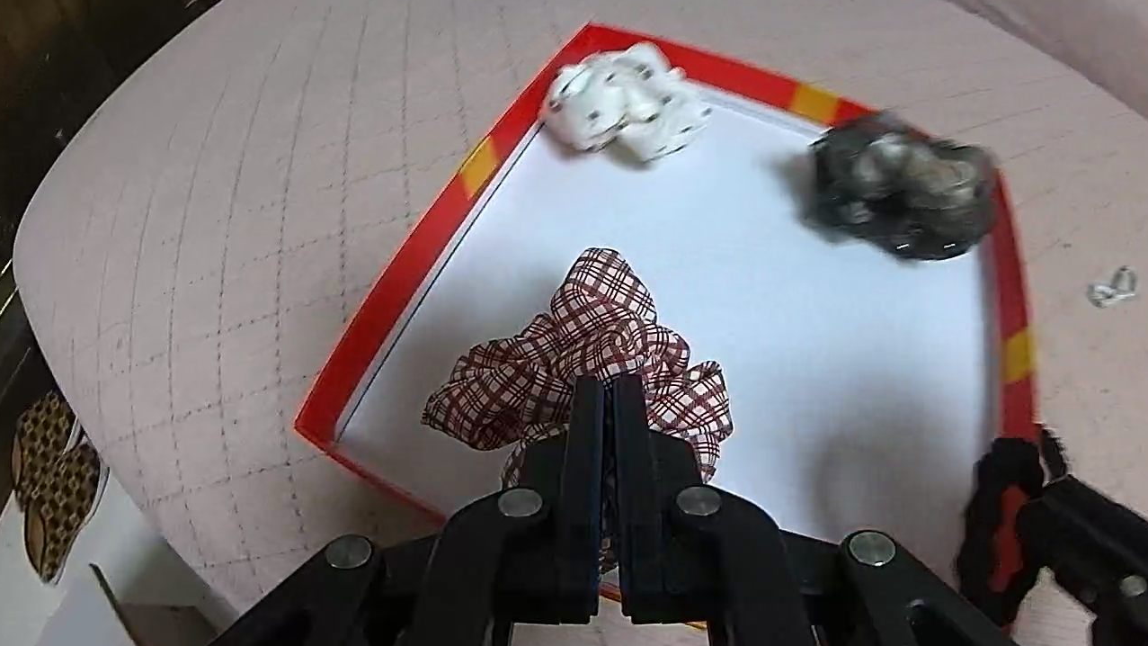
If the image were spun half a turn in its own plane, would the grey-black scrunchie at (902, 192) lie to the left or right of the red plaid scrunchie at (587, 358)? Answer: left
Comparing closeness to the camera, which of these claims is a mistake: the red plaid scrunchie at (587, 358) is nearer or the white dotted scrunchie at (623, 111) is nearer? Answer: the white dotted scrunchie is nearer
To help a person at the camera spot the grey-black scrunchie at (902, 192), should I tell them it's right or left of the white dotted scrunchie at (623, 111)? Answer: right
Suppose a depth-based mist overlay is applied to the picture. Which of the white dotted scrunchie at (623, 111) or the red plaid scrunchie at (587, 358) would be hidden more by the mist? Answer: the white dotted scrunchie
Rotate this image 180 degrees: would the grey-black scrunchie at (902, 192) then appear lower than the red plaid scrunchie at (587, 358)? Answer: yes
